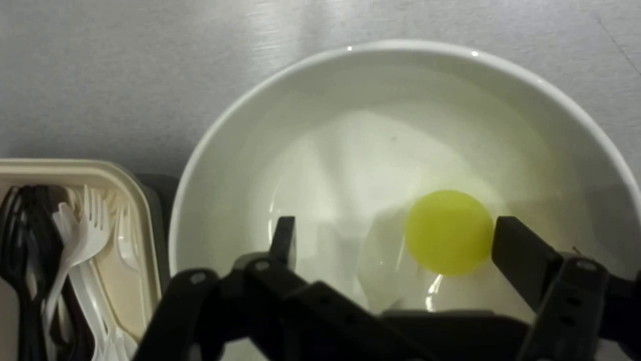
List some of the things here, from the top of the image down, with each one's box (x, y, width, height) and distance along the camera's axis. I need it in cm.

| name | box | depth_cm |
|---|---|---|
| white bowl | [169, 41, 472, 280] | 18.8 |
| beige plastic tray | [0, 159, 161, 181] | 24.9 |
| white plastic fork | [44, 185, 66, 146] | 23.5 |
| yellow ball | [405, 190, 89, 86] | 16.4 |
| white plastic fork | [52, 203, 54, 158] | 23.8 |
| white plastic fork | [114, 204, 26, 70] | 22.3 |

